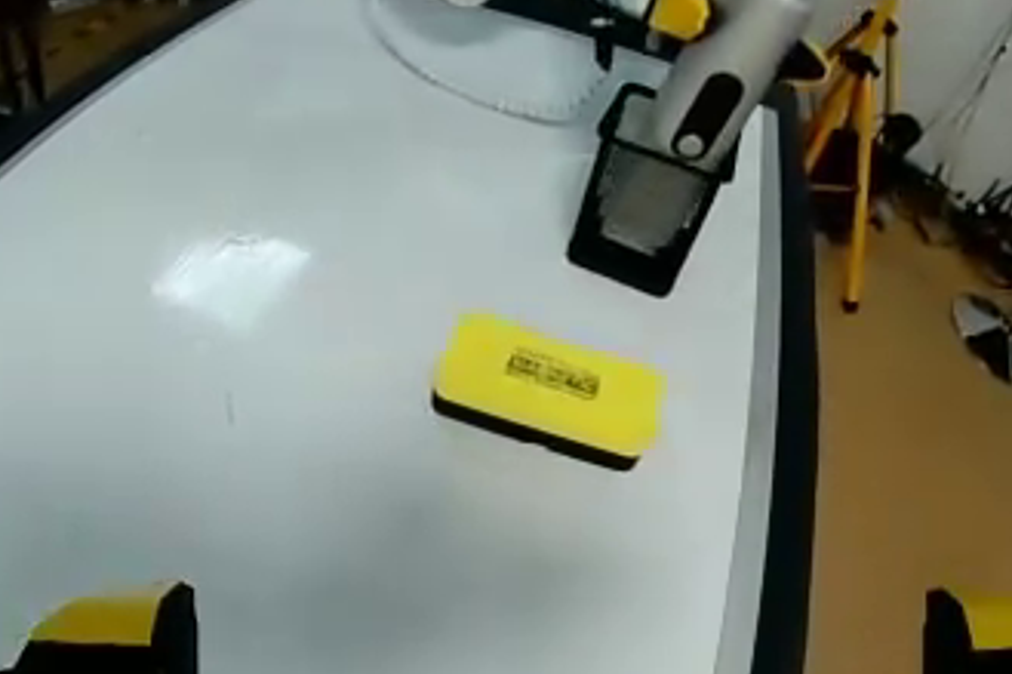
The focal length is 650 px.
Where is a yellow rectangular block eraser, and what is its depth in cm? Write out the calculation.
Location: (545, 389)
Edge pixels: (442, 355), (656, 424)
Size in the image = sqrt((656 - 442)**2 + (424 - 355)**2) = 225 px
Actual size ~ 10.8 cm
Distance = focal length * actual size / size in the image = 650 * 10.8 / 225 = 31.2 cm
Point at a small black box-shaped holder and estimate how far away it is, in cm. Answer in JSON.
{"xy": [644, 216], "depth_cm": 37.5}
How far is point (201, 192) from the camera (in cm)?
38.7
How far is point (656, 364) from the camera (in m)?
0.372
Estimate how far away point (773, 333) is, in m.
0.411
